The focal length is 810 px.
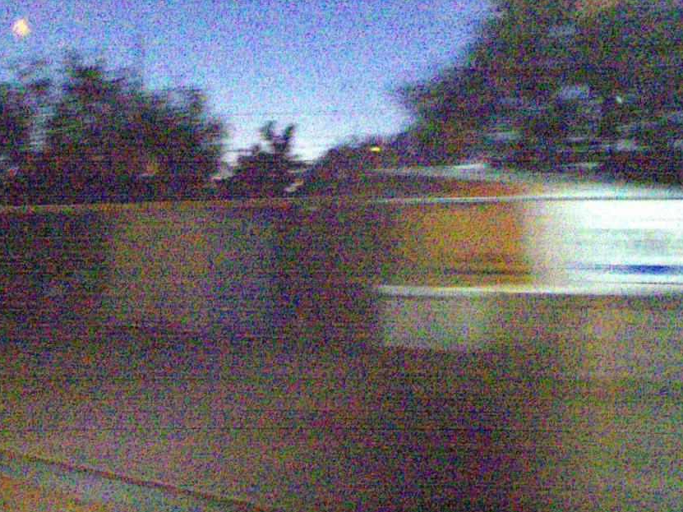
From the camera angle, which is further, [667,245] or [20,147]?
[20,147]

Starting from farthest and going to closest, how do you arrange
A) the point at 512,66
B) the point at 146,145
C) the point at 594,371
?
1. the point at 146,145
2. the point at 512,66
3. the point at 594,371

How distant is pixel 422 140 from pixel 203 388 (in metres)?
9.37

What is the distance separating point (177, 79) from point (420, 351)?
17495mm

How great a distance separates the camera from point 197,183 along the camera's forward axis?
21230mm

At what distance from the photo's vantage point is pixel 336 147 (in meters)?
37.7

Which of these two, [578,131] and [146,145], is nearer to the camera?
[578,131]

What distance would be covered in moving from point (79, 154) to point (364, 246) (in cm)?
1997

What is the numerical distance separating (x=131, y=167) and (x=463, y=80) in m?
9.44

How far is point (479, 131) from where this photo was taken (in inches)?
680

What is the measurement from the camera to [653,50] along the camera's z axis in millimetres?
14219

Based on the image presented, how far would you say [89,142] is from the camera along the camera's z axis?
21.8 meters

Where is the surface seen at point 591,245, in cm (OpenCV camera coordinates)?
(175, -7, 587)

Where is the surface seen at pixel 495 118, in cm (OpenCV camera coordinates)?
(347, -300, 1871)

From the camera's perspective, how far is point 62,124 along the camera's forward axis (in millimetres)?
24158

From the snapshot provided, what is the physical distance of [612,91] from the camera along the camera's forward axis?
15.4 metres

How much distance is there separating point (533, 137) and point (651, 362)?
1301 cm

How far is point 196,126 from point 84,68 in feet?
13.2

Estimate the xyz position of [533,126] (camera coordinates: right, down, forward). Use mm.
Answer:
(3699, -2433, 16052)

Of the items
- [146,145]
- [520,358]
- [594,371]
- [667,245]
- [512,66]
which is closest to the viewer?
[594,371]

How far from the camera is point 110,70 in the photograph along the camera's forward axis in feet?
75.3

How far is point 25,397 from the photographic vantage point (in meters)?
8.67

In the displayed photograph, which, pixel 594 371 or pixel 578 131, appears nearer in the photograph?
pixel 594 371
